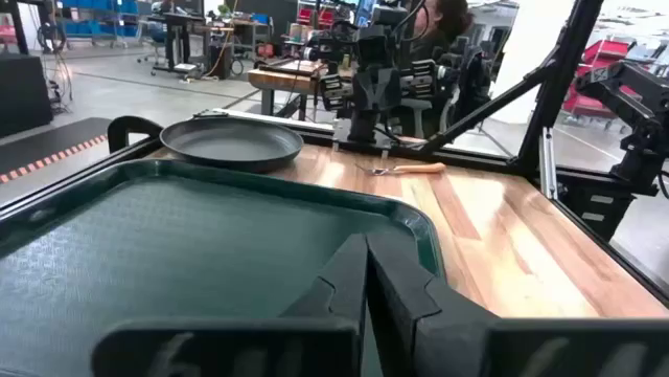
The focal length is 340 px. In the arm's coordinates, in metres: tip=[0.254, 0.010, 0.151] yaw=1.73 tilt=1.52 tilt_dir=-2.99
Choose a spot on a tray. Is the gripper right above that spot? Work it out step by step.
Tray: pixel (168, 239)
Where the gripper would land: below the image
Error right in the image: about -0.182 m
Error up in the image: about 0.232 m
Image right, in the arm's axes = (cos(yaw), sin(yaw)) = (cos(1.73), sin(1.73)) = (-0.159, 0.987)
Image up, in the arm's axes = (-sin(yaw), cos(yaw)) = (-0.987, -0.159)
Move = error right * image right + error up * image up = -0.182 * (-0.159, 0.987) + 0.232 * (-0.987, -0.159) = (-0.200, -0.217) m
Target = tip + move = (0.254, 0.010) + (-0.200, -0.217) = (0.054, -0.207) m
Length of the move = sqrt((-0.200)^2 + (-0.217)^2) = 0.295 m
Lined up (within 0.02 m)? 0.295 >= 0.02, so no
